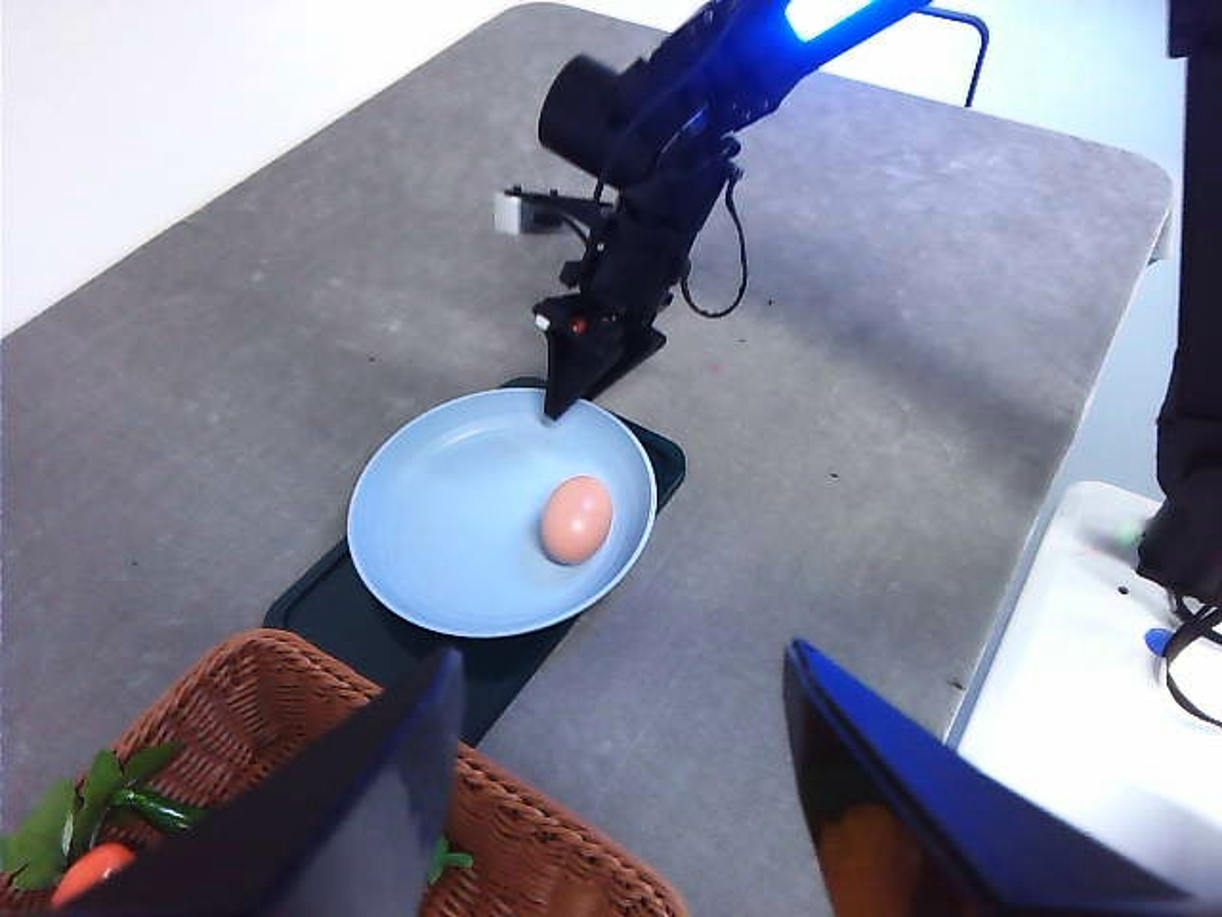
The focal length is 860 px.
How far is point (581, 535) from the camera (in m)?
0.55
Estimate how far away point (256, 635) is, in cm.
47.5
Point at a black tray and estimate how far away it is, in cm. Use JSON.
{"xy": [325, 591], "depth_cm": 56.4}
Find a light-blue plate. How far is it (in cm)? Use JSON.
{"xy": [451, 547], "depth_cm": 58.0}
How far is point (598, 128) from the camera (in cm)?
51.7
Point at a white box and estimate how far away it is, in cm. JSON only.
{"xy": [1089, 669], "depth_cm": 51.5}
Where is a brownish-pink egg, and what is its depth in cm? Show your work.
Location: (573, 518)
Edges: (555, 562), (596, 480)
Size in the image = sqrt((596 - 555)^2 + (562 - 480)^2) = 92 px
Physical size: about 6.1 cm
Depth = focal length * physical size / size in the image = 860 * 6.1 / 92 = 57.0 cm
